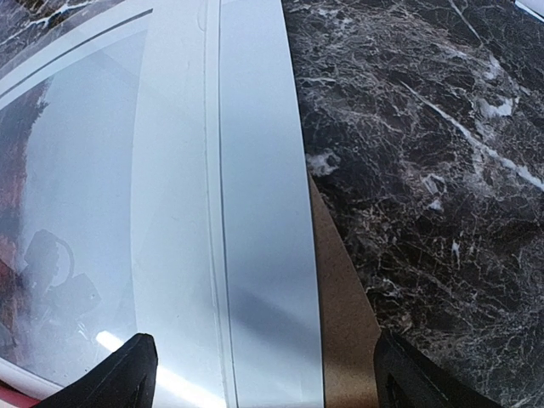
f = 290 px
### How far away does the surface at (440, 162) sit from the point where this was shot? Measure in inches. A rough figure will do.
5

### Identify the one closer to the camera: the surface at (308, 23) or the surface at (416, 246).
surface at (416, 246)

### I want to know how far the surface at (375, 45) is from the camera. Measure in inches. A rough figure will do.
5

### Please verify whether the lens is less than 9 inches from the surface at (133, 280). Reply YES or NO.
YES

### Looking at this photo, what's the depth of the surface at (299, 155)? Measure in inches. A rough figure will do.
5

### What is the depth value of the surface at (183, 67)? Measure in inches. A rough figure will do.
6

